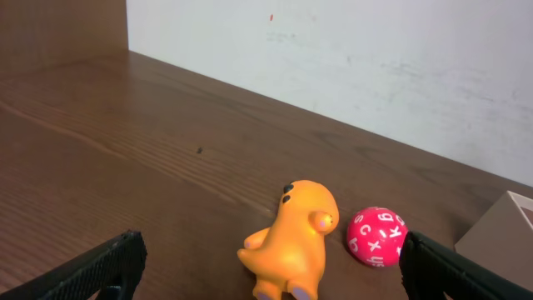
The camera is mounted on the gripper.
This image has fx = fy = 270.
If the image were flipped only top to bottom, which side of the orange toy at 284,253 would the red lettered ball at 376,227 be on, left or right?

Right.

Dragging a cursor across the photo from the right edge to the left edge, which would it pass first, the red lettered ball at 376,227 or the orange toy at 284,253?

The red lettered ball.

